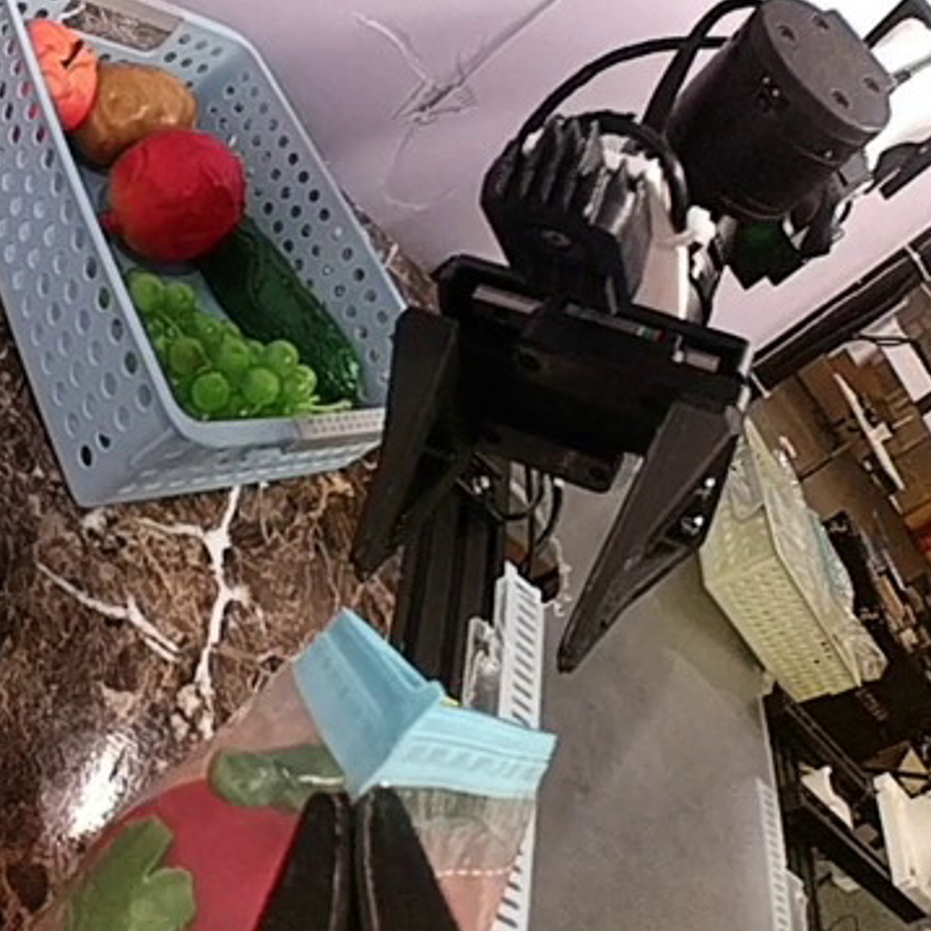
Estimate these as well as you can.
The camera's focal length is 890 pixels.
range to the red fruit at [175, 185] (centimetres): 44
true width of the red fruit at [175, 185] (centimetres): 7
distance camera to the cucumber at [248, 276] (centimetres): 50
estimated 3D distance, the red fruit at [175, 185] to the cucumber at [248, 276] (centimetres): 8
